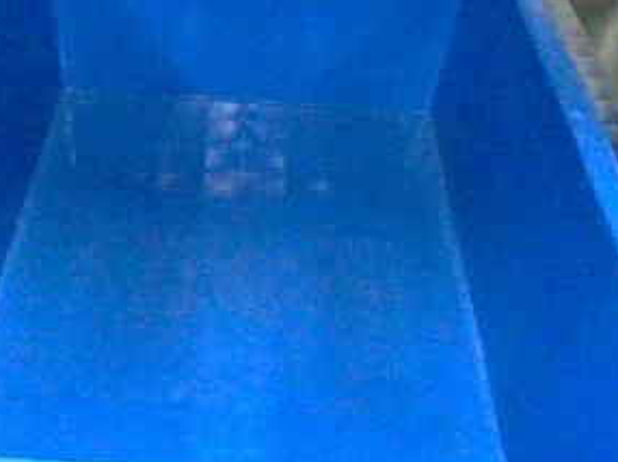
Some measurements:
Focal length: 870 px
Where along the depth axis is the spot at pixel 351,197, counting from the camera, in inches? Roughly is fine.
26 in

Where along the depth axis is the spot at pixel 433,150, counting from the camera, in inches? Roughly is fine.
28 in

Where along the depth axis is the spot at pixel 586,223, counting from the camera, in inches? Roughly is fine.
17 in

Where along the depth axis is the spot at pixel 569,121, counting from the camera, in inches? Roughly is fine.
18 in

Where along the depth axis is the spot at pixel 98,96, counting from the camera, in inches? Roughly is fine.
30 in

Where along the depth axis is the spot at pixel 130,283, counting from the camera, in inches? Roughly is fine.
23 in

